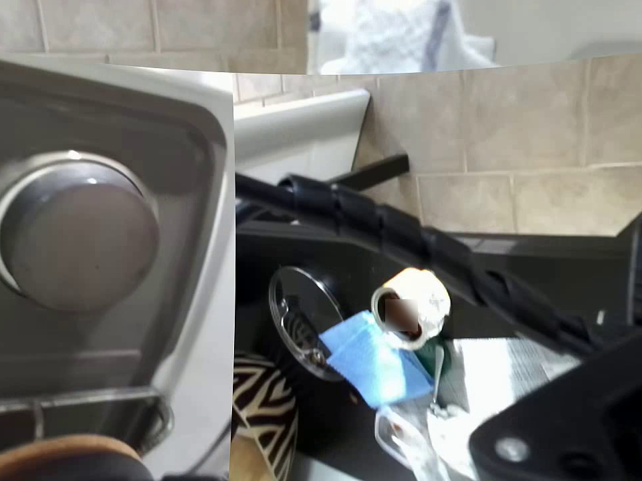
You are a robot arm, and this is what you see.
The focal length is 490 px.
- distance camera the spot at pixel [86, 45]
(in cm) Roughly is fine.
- 121 centimeters
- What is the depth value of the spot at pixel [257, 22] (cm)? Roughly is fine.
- 113 centimeters
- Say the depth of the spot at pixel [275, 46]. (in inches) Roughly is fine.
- 45 inches
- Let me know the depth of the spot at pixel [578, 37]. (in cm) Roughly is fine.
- 28 centimeters
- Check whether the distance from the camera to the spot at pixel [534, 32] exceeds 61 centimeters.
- No
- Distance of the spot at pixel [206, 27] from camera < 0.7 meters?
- No
